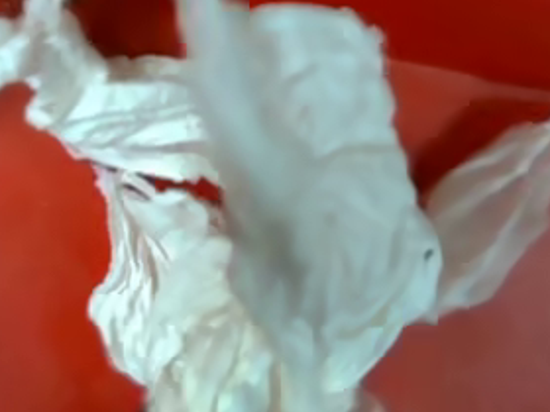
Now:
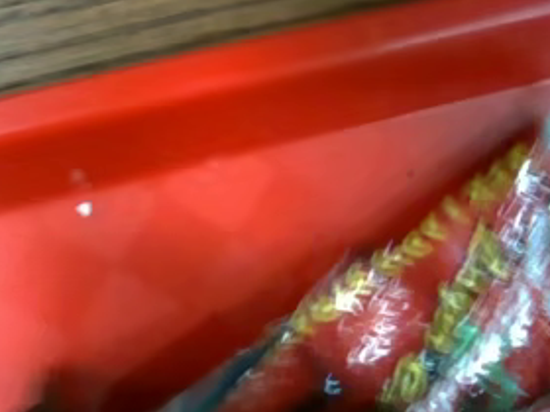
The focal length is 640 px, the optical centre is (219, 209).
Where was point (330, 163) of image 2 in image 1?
hidden
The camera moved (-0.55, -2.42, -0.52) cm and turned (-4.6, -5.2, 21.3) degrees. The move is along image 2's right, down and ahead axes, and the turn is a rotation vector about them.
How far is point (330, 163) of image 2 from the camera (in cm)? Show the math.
In image 1: hidden, so can't triangulate
Depth by eye ~ 9.6 cm
